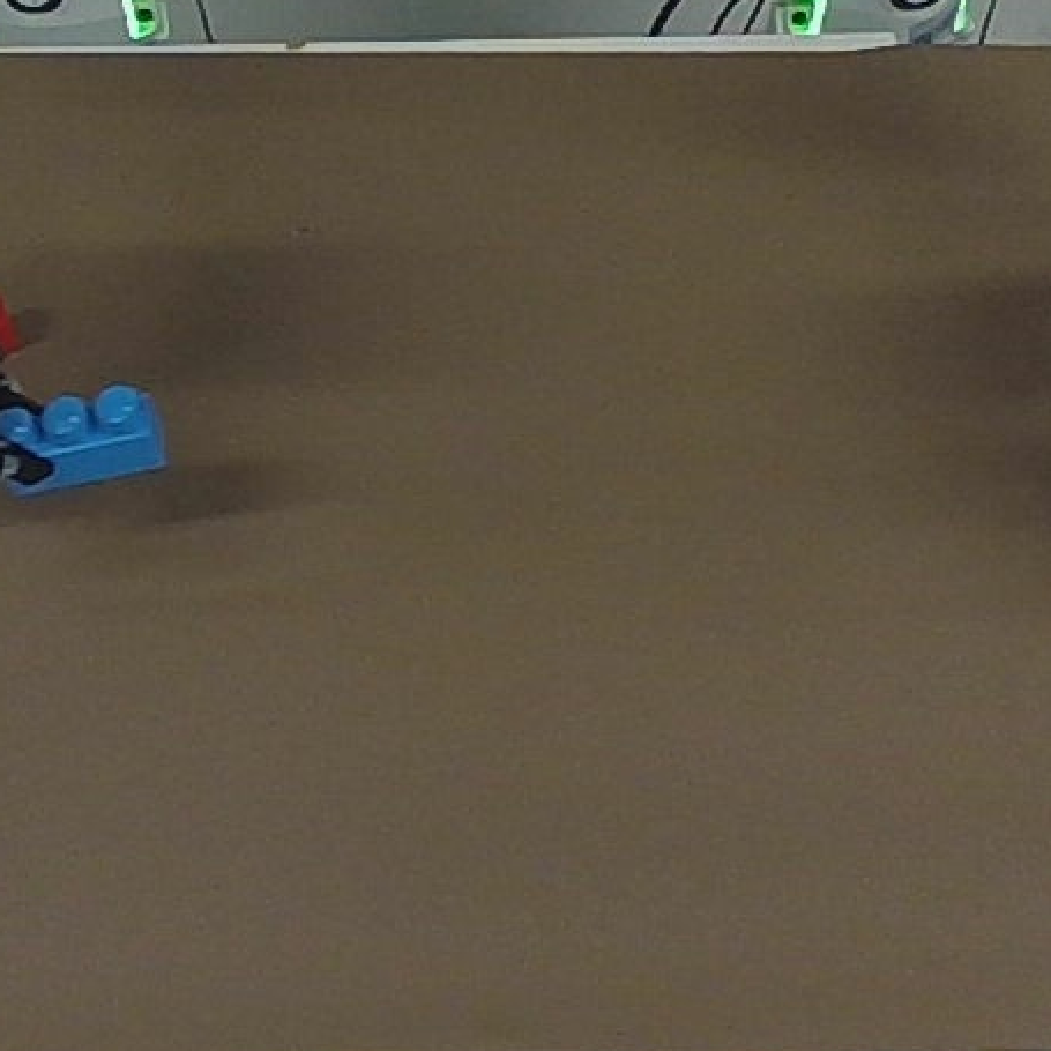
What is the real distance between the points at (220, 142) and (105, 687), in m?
0.472
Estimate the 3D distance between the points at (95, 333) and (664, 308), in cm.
43.0
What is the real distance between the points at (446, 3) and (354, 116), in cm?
88.0
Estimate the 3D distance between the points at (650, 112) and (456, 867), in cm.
64.0
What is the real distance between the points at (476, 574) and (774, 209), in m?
0.402
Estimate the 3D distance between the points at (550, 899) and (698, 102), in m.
0.664
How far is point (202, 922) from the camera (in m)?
0.824
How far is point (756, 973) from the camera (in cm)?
81.2
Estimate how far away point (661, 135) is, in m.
1.190
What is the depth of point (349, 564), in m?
0.957
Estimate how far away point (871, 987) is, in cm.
80.8
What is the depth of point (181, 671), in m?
0.914
